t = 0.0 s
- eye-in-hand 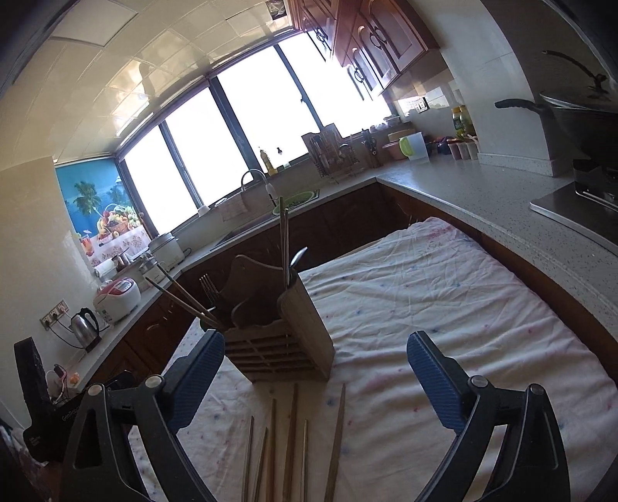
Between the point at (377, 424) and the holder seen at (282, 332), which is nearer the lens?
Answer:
The nearer one is the point at (377, 424).
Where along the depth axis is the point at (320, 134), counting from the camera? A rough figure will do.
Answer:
The camera is 5 feet from the point at (320, 134).
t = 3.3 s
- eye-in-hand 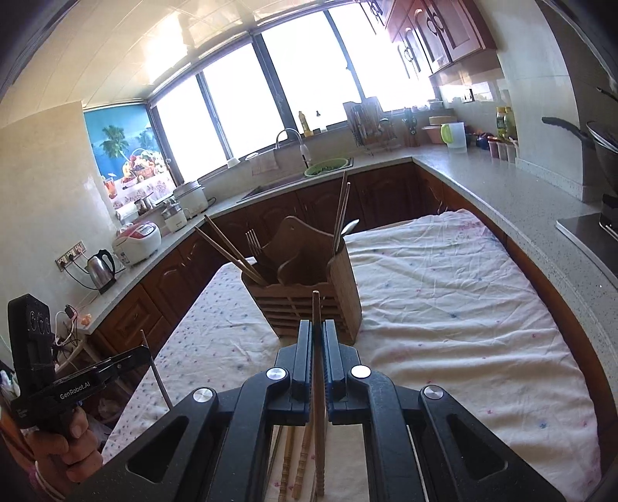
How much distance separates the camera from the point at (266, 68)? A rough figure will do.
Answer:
The point at (266, 68) sits about 5 feet away.
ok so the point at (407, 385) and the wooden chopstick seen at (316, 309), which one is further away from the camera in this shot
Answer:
The point at (407, 385), by depth.
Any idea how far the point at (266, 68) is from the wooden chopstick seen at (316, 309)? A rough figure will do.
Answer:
It comes to 7 feet.
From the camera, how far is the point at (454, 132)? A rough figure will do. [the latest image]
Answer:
Approximately 3 feet.
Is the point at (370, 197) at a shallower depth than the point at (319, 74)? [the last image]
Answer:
yep
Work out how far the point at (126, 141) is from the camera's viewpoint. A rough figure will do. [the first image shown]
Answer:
I'd say 5 feet.
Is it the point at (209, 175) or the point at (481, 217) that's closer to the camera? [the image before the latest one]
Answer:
The point at (481, 217) is closer.
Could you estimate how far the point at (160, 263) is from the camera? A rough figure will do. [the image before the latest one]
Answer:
Somewhere near 5 feet.
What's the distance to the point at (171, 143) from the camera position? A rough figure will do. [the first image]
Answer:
Roughly 6 feet from the viewpoint.
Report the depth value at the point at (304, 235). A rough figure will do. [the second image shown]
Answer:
Roughly 1 foot.
